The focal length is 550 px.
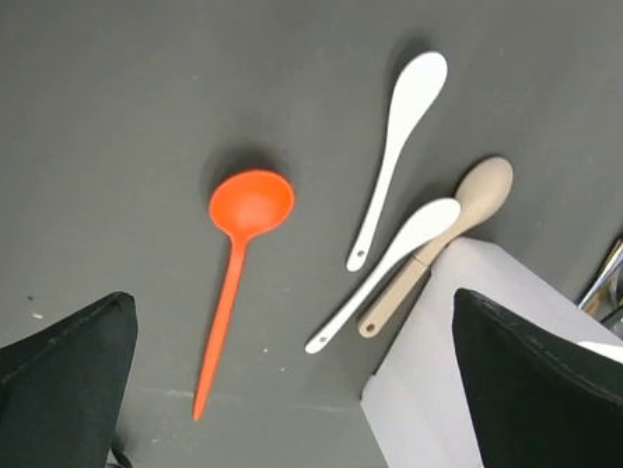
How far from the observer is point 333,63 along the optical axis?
0.841 feet

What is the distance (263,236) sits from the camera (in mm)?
292

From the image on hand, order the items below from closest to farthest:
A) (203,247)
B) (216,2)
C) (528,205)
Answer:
1. (216,2)
2. (203,247)
3. (528,205)

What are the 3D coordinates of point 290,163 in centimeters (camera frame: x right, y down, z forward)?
(-1.1, -3.6, 27.5)

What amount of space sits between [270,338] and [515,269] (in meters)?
0.15

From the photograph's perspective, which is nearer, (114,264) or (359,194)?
(114,264)

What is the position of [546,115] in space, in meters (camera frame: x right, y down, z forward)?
(0.132, -0.066, 0.311)

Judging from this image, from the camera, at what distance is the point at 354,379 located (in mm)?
371

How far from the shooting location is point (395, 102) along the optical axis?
0.885 ft

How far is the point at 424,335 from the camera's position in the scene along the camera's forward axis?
335mm

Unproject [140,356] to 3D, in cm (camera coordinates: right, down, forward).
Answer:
(-9.7, 6.9, 30.5)

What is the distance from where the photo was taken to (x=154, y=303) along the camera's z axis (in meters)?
0.29

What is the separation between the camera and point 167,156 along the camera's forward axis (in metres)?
0.25

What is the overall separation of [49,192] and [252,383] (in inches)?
6.77

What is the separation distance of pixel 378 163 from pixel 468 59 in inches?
2.68

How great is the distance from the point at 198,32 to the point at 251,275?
5.15 inches

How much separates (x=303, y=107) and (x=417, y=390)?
0.18m

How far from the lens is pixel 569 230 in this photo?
1.198 feet

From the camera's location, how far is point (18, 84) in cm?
21.7

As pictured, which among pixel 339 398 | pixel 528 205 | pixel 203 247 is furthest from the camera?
pixel 339 398

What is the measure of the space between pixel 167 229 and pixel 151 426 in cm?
14.0

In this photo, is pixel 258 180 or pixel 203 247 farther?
pixel 203 247
